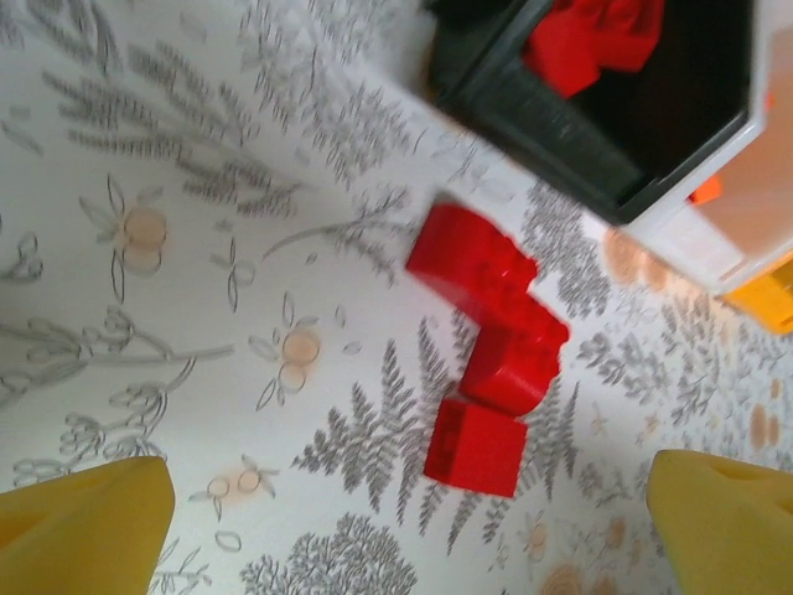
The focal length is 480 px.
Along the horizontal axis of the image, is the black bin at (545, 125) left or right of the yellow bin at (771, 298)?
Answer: left
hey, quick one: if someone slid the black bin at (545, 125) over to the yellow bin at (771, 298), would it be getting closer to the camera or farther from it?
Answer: farther
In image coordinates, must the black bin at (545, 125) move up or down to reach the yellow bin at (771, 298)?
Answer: down
